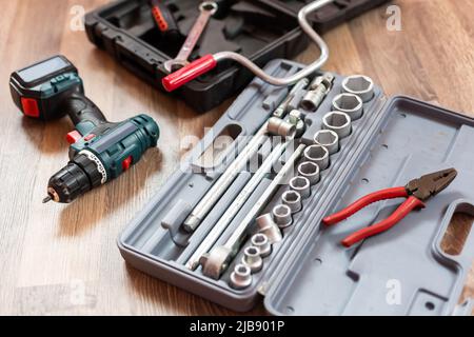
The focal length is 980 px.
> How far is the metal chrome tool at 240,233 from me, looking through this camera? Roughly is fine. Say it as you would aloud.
Four feet
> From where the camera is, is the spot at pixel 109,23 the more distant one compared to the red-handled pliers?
Yes
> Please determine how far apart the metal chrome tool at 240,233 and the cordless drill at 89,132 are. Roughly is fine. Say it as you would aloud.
One foot
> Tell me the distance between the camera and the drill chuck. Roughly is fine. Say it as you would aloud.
Four feet
